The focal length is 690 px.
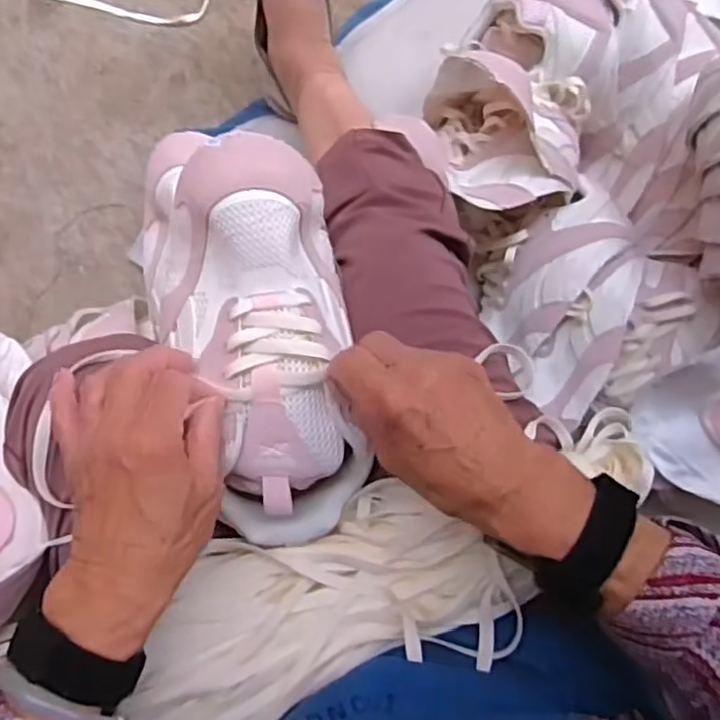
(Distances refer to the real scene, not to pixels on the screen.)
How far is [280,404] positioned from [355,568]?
119 mm

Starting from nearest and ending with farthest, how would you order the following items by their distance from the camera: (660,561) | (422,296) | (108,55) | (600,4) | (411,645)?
(660,561) < (411,645) < (422,296) < (600,4) < (108,55)

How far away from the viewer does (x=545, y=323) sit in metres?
0.664

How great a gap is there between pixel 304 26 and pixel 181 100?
19.9 centimetres

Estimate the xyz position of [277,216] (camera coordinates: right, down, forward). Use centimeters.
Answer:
(-4.7, -8.1, 38.9)

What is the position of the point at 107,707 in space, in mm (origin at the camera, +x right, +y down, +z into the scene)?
(-119, 164, 324)

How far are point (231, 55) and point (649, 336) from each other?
0.564 metres

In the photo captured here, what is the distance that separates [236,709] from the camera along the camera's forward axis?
0.401 m

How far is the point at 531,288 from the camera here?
0.671 meters

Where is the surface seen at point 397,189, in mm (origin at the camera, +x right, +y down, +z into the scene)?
(27, -124, 503)

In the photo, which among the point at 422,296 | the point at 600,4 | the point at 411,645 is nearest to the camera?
the point at 411,645

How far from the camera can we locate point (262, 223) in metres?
0.389

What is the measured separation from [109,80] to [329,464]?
0.626 m

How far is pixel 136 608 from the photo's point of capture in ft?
1.051

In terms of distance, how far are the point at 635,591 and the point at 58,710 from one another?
0.873 ft

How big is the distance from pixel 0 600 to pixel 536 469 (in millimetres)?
308

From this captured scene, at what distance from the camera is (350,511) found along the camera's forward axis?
454 millimetres

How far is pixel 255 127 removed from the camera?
79.2 centimetres

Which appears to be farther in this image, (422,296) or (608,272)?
(608,272)

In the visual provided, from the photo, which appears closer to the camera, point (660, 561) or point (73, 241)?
point (660, 561)

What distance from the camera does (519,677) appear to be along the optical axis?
39.5 cm

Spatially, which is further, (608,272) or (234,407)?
(608,272)

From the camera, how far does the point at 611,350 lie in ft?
2.143
